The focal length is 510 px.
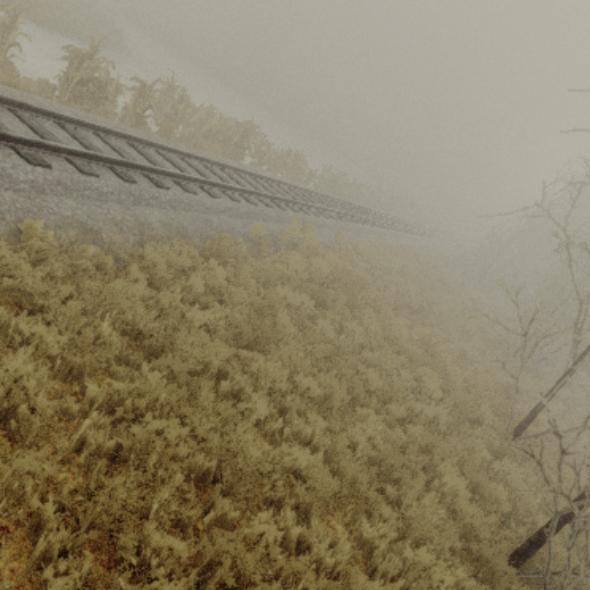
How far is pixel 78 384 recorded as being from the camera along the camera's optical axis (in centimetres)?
563

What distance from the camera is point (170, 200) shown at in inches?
417

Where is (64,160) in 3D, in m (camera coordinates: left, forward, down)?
(3.89, 8.87, -2.27)

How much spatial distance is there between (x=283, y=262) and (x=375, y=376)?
200 inches

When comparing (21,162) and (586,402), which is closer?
(21,162)

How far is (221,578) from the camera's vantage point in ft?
13.9

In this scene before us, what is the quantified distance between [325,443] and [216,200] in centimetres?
744

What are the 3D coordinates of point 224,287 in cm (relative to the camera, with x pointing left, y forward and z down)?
(126, 931, -12)

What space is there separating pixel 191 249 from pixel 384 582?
621 cm

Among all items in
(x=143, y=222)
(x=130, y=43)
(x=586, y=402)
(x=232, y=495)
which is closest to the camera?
(x=232, y=495)

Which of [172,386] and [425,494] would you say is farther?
[425,494]

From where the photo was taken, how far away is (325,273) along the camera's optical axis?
44.3 feet

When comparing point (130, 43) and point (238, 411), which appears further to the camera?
point (130, 43)

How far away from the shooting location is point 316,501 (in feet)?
18.5

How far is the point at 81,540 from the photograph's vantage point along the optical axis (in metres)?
3.84

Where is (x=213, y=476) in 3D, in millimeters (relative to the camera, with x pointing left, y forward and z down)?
(868, 5503, 1966)

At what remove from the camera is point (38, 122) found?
9551 mm

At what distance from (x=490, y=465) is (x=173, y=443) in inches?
285

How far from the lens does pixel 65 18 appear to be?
2510cm

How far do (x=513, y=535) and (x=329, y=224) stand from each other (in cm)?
1331

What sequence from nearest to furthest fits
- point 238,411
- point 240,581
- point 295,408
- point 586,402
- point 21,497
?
1. point 21,497
2. point 240,581
3. point 238,411
4. point 295,408
5. point 586,402

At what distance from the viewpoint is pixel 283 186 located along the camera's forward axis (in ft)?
64.2

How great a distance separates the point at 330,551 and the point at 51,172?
6.86 metres
